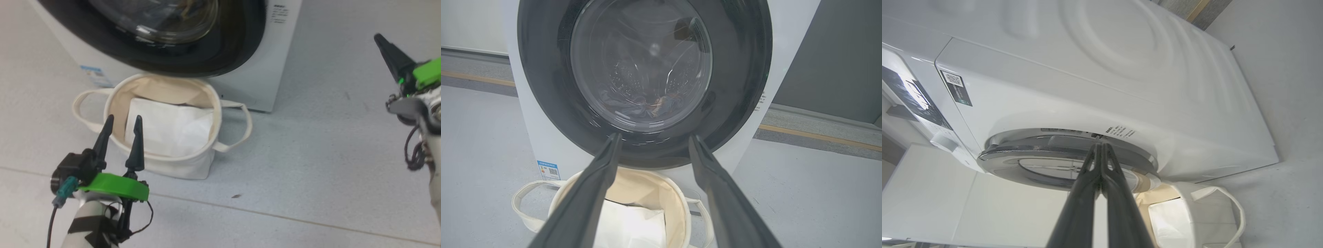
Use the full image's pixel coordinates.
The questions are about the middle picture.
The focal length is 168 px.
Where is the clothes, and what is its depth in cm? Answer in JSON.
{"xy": [656, 106], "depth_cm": 45.9}
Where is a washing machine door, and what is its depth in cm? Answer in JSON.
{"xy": [544, 86], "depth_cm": 36.0}
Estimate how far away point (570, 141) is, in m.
0.46
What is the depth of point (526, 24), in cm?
29.8
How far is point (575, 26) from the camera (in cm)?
33.2
